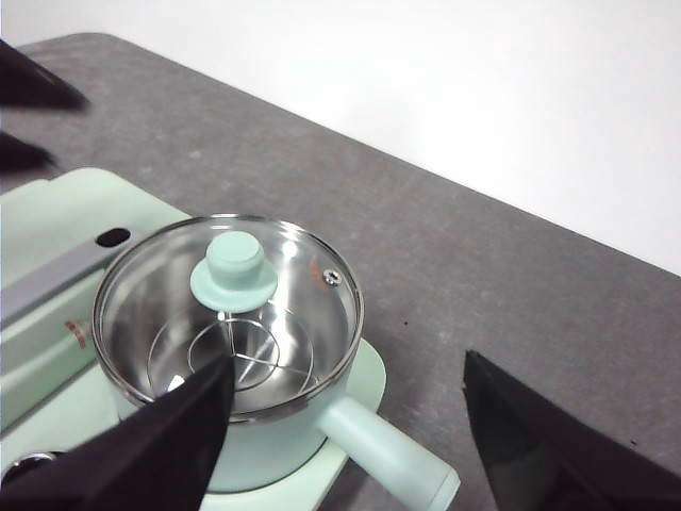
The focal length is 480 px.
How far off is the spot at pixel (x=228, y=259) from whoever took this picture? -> Roughly 0.258 m.
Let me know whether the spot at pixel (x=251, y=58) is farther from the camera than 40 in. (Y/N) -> N.
